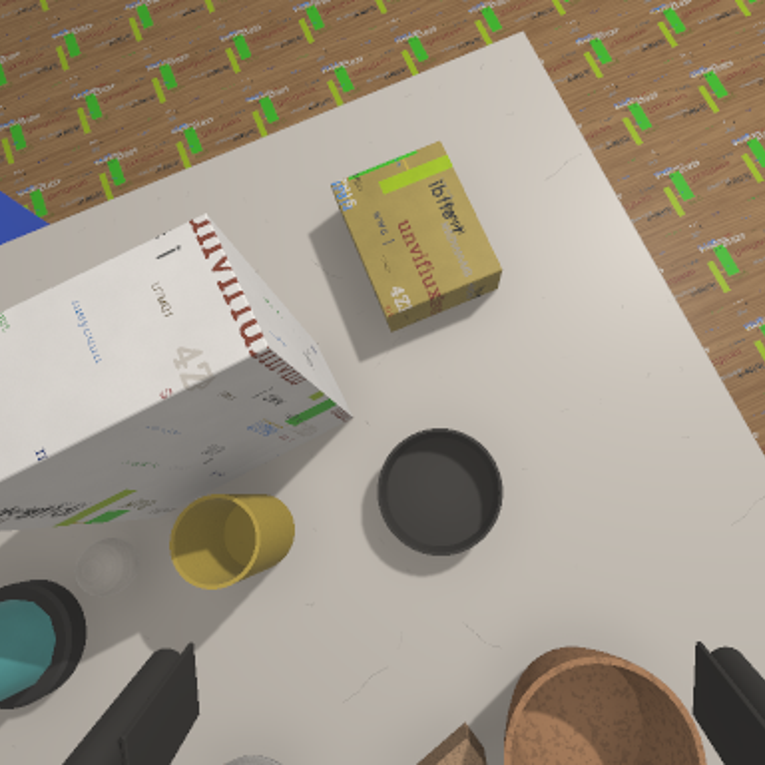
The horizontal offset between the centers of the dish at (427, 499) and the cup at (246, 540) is 151 millimetres.
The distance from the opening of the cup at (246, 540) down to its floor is 83 millimetres.
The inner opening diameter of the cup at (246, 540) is 55 millimetres.
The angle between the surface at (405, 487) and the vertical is 90°.
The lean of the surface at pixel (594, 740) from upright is 90°.
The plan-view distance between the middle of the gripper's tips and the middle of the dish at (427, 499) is 35 millimetres.
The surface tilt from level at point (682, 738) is 82°.
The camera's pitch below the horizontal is 77°.
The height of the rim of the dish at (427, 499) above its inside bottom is 22 millimetres.
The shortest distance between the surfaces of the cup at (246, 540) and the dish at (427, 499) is 73 millimetres.
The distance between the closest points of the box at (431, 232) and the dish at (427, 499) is 92 millimetres.
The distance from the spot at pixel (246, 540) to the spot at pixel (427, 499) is 150 millimetres.
